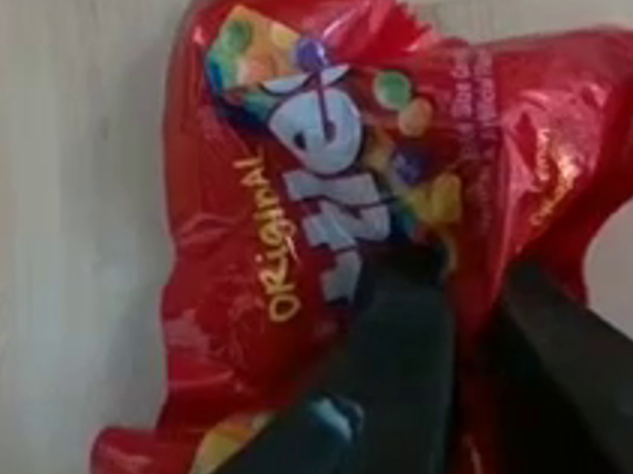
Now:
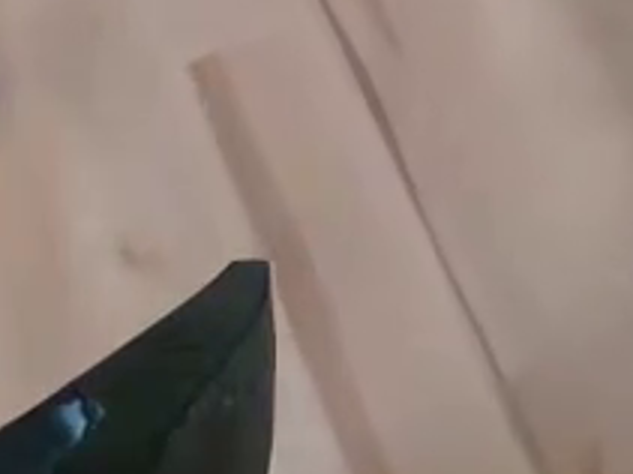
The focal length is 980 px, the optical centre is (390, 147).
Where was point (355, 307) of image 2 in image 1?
out of view
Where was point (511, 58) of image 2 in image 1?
out of view
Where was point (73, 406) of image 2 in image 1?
on the gripper
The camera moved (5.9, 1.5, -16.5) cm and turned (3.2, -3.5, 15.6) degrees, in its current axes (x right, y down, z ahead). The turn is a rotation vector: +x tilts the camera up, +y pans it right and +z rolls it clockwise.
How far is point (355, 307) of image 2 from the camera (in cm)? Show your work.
Match in image 1: out of view, so can't triangulate
Depth ≈ 26.3 cm
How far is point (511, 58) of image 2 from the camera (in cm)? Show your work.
Match in image 1: out of view, so can't triangulate
Depth ≈ 28.1 cm
